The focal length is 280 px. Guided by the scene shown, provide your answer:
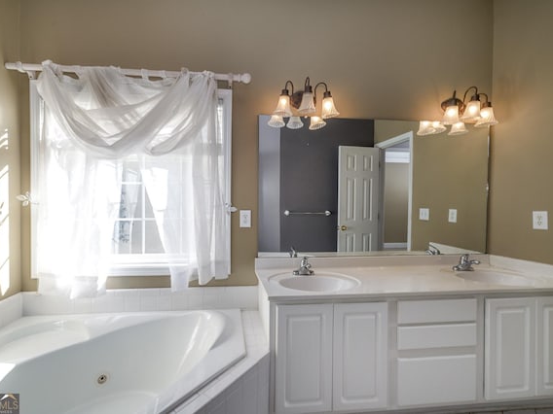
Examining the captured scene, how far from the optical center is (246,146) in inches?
73.6

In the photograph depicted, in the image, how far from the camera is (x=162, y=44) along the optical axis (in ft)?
5.86

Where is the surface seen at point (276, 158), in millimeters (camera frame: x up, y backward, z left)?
(327, -1895, -1)

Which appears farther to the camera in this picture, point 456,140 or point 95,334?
point 456,140

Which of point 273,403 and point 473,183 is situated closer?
point 273,403

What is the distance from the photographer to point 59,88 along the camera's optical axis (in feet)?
5.07

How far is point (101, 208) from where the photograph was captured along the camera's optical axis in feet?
5.23

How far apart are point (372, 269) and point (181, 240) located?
1.27 m

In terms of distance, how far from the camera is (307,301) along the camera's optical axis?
139cm

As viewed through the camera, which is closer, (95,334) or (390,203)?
(95,334)

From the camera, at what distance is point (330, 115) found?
5.86 feet

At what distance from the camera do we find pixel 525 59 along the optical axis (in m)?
1.90

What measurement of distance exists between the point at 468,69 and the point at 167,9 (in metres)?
2.15

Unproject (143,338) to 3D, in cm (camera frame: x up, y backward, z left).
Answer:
(-77, -160, 77)

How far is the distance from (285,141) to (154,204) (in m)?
0.94

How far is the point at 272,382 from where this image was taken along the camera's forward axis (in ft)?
4.48

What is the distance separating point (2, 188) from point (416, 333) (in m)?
2.40

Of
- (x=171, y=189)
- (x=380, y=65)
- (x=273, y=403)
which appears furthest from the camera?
(x=380, y=65)

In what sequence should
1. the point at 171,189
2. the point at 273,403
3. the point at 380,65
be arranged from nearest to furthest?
1. the point at 273,403
2. the point at 171,189
3. the point at 380,65

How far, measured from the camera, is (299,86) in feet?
6.27

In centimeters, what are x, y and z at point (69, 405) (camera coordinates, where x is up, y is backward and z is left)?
(-101, -139, 105)

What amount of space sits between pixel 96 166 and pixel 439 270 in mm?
2251

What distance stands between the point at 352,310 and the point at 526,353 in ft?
3.32
